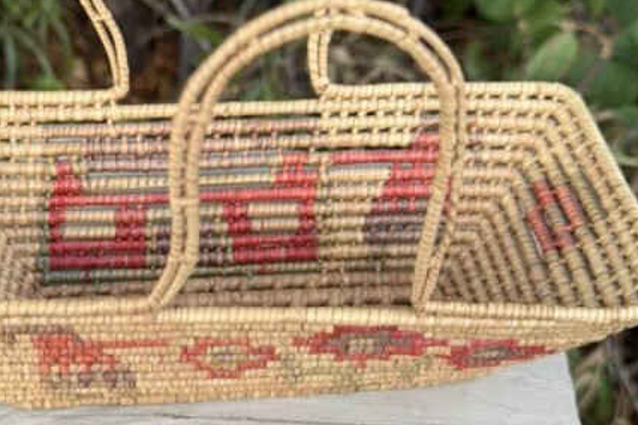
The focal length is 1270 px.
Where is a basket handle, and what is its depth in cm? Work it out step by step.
Pixel: (273, 39)
Opposite edges: (168, 177), (459, 69)
Size in the image = √((459 − 168)² + (177 − 69)²) = 310 px
Actual size ≈ 11.2 cm
Depth = focal length × actual size / size in the image = 1270 × 11.2 / 310 = 45.9 cm
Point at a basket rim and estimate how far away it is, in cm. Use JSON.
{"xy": [259, 105], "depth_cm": 60.1}
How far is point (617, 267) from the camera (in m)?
0.551
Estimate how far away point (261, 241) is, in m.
0.629
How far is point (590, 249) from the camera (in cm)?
56.3
